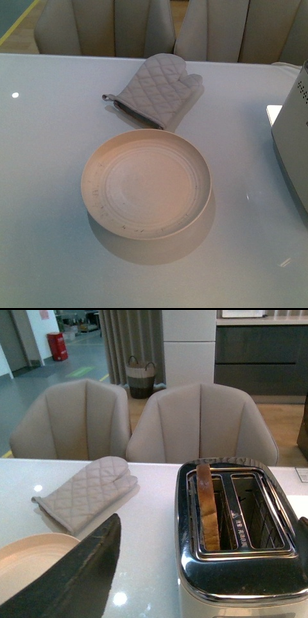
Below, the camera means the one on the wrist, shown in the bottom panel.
How far ahead, along the approach direction, is the toaster near (240,563) from the gripper fingers?
1. 57 millimetres
2. 105 millimetres

2

What left-right shift would put the TCP in line with the bread near (206,506) (millimeters)? Roughly is fine.

right: 16 millimetres

In the wrist cam view, is the toaster near (240,563) up or down from where the gripper points, and by how much?
1. up: 152 millimetres
2. down: 152 millimetres

2

How far is the toaster near (240,563) laterally from where the fingertips are?
1. left: 48 millimetres
2. right: 48 millimetres

2

Along the approach direction, how far is the bread near (206,506) past the fingertips?
1. 345 millimetres
2. 172 millimetres

2

